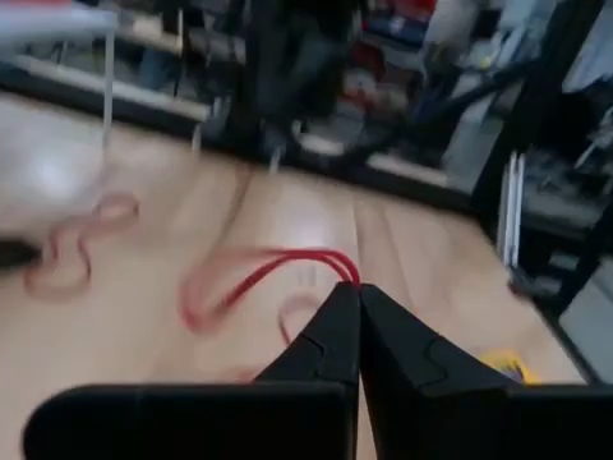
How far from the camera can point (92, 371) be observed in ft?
0.761

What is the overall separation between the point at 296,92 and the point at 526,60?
0.377 m

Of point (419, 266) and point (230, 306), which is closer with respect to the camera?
point (230, 306)

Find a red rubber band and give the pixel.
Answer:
[243,281]

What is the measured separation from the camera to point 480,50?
339.8 centimetres

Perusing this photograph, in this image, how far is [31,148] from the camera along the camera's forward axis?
1.435 ft

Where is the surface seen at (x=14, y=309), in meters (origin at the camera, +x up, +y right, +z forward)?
(-0.049, -0.178, 0.255)

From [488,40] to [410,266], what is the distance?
361.0 cm

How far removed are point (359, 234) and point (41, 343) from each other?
316 millimetres

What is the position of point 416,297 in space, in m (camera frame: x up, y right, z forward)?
(-0.063, 0.104, 0.386)

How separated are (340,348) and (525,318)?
0.402 m

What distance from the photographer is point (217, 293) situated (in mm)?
316

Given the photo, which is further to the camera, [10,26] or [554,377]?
[554,377]

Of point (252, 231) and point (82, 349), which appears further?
point (252, 231)

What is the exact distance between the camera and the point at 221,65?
333mm

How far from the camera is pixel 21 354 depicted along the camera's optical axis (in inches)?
9.04

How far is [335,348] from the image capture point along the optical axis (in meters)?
0.070

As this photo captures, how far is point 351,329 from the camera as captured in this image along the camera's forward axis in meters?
0.078
